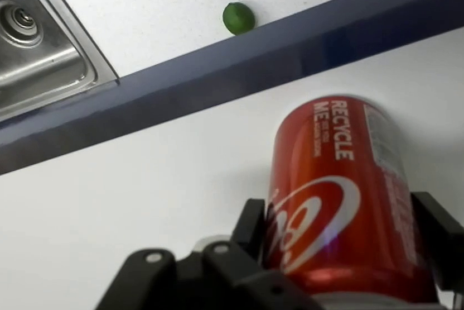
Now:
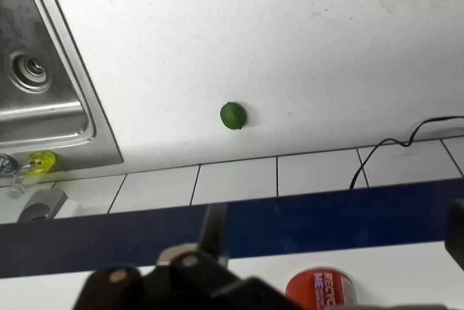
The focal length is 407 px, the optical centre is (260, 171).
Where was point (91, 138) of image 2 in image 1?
[93, 82]
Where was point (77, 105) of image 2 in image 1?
[74, 49]
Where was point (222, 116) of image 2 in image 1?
[226, 22]
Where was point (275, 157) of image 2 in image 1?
hidden
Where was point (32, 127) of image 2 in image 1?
[36, 84]
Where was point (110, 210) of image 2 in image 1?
hidden
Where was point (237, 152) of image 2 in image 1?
hidden
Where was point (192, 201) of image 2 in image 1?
hidden
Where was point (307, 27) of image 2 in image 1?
out of view
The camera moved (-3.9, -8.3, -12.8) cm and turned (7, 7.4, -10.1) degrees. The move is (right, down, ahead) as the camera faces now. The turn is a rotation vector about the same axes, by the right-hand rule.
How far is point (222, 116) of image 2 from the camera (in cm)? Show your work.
In image 1: (226, 22)
Lens distortion: small
Corrected for the turn = (226, 22) rotated by (-7, -7.4, 10.1) degrees = (197, 66)
Shift in y = 66 - 116 = -50 px
Pixels from centre = 66 - 171 = -105 px
Depth = (focal length * move down - pixels from centre * move ahead) / shift = (407 * (-8.3) - (-105) * (-12.8)) / (-50) = (-3378.1 - 1344) / (-50) = -4722.1 / (-50) = 94.4 cm
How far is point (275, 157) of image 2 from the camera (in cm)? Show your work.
In image 1: hidden, so can't triangulate
Depth by eye ≈ 104.5 cm
